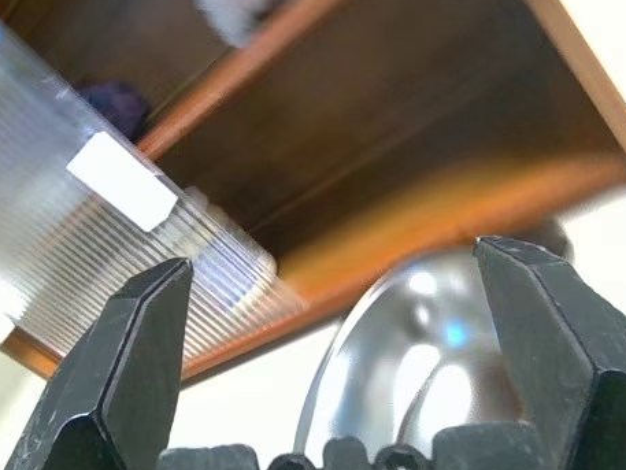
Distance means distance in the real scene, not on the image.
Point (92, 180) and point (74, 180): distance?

1.4cm

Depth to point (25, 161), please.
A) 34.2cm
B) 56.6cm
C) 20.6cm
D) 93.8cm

A

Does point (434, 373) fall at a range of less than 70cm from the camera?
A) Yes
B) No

A

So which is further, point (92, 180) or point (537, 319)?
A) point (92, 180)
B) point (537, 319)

A

